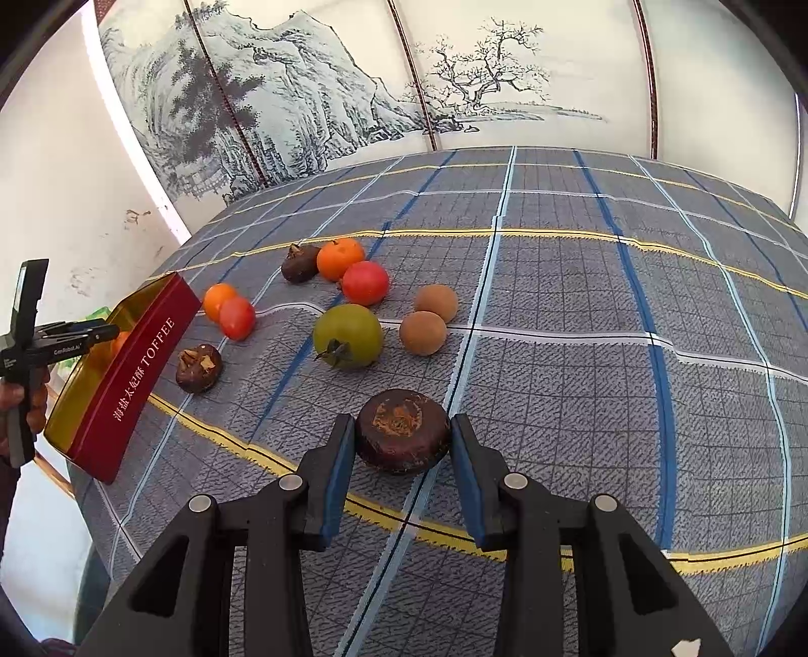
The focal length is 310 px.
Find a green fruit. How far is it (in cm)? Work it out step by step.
Position in the image: (349, 338)
Opposite edges: (312, 336), (383, 336)
Apparent span = 383 - 312 = 71 px
Actual span: about 3.8 cm
Distance = focal length * actual span / apparent span = 310 * 3.8 / 71 = 16.6 cm
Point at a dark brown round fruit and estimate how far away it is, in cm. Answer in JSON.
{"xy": [402, 429], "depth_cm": 10.9}
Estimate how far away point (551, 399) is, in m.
0.13
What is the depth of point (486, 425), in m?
0.13
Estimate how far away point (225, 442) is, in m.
0.16
